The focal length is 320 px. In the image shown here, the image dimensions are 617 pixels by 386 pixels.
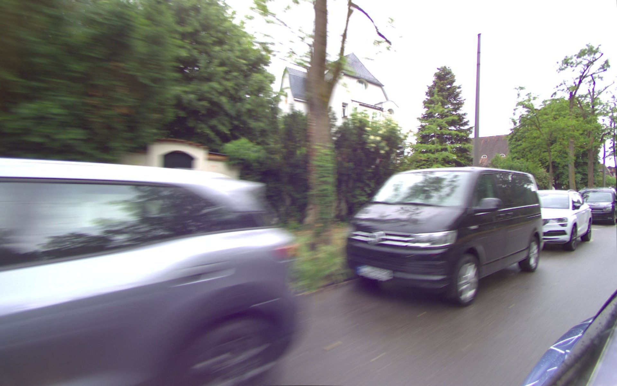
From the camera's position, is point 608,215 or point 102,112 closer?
point 102,112

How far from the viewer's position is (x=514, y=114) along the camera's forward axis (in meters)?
19.7

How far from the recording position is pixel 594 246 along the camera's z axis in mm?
8901

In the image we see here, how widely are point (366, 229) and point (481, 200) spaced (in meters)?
1.66

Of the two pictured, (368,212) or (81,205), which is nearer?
(81,205)

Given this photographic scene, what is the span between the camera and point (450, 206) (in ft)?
13.9

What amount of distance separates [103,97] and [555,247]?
11377mm

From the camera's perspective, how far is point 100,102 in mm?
6804

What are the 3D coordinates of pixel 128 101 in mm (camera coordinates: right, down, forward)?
(-3648, -1759, 6612)

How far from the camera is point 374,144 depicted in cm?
1151

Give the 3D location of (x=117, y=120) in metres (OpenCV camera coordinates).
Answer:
(-3.82, -1.35, 6.53)

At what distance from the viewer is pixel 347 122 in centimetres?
1110

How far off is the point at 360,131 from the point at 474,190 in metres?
8.92

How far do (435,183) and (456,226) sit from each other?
230 cm

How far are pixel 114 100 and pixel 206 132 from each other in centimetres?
799

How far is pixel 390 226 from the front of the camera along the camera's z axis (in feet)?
14.3

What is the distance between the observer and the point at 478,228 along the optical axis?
14.6 feet

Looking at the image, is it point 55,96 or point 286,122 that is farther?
point 286,122

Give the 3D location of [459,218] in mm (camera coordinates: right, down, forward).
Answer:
(2054, 375, 4222)

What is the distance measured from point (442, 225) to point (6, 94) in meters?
7.53

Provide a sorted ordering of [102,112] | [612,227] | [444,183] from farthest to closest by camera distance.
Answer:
[612,227], [444,183], [102,112]

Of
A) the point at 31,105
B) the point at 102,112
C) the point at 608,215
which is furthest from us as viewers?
the point at 608,215

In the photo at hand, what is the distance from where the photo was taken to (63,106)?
6.26 meters
